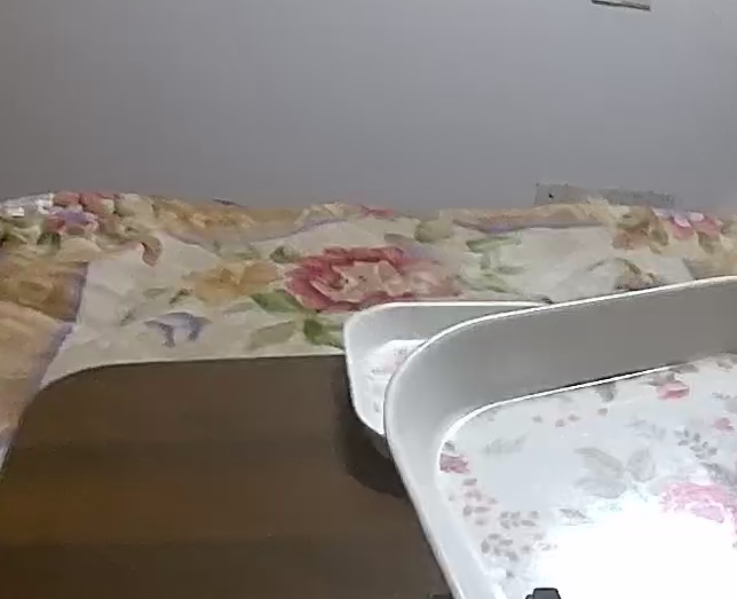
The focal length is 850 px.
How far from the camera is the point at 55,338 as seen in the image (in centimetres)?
105.3

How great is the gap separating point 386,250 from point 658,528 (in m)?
1.230

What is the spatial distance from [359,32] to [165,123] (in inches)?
21.82

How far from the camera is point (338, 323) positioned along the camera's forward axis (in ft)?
3.706

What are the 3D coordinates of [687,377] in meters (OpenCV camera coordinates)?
(0.090, 0.021, 0.229)

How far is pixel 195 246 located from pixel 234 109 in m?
0.916

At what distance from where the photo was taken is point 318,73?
218.7 centimetres

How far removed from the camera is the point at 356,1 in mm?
2124

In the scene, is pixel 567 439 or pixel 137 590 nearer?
pixel 567 439

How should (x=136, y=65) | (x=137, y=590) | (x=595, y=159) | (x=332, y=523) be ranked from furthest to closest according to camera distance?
1. (x=595, y=159)
2. (x=136, y=65)
3. (x=332, y=523)
4. (x=137, y=590)

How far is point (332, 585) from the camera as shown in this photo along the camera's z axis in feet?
1.047

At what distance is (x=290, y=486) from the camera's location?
0.380 metres

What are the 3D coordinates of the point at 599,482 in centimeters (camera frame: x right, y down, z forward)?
(5.6, 4.4, 19.8)

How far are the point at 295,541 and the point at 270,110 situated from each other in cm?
197.4

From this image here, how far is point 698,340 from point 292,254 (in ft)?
3.810

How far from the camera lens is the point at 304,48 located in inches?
84.91

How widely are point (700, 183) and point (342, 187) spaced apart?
3.444ft

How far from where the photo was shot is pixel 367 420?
417 mm

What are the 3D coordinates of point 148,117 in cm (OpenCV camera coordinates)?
(-59.0, -48.7, 218.3)

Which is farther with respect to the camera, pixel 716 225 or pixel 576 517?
pixel 716 225

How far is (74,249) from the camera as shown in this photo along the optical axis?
128.4cm

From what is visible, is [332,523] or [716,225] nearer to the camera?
[332,523]

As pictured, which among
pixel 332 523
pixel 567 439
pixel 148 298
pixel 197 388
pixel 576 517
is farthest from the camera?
pixel 148 298
